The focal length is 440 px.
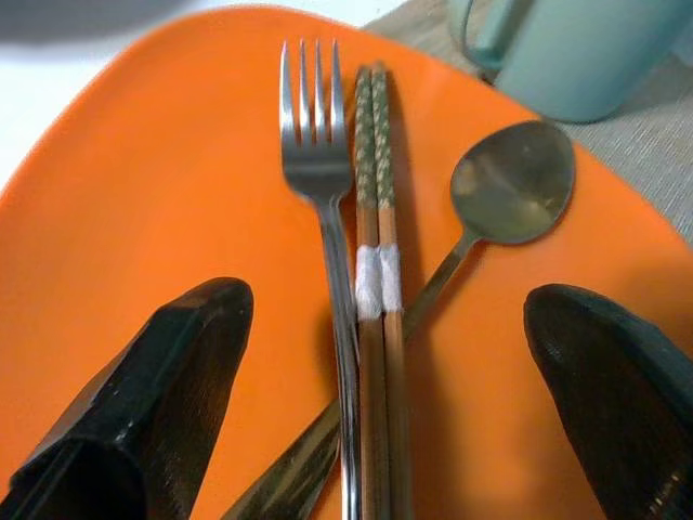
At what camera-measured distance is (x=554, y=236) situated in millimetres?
162

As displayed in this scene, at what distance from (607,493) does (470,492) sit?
0.051 m

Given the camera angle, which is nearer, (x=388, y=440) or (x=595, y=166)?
(x=388, y=440)

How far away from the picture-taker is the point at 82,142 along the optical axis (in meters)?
0.148

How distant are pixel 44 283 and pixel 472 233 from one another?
137mm

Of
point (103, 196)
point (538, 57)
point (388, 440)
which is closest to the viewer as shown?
point (388, 440)

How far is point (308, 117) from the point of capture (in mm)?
162

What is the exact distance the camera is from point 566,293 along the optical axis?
89 millimetres

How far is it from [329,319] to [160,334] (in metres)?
0.069

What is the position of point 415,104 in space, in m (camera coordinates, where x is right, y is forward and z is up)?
(0.027, 0.181, 0.064)

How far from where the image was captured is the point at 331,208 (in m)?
0.145

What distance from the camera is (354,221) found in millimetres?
152

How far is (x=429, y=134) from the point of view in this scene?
0.577ft

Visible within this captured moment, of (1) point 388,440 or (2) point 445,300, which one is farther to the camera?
(2) point 445,300

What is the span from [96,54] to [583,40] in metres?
0.198

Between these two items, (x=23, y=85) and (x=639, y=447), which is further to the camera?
(x=23, y=85)

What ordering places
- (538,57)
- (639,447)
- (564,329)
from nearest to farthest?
1. (639,447)
2. (564,329)
3. (538,57)

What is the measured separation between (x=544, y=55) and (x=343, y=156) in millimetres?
88

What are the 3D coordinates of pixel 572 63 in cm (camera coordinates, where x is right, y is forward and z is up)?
(8.4, 16.6, 7.5)

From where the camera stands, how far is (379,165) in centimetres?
15.5

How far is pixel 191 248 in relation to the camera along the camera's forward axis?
141 millimetres

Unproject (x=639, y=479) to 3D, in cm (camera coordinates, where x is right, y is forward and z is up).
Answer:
(4.3, 6.5, -3.3)
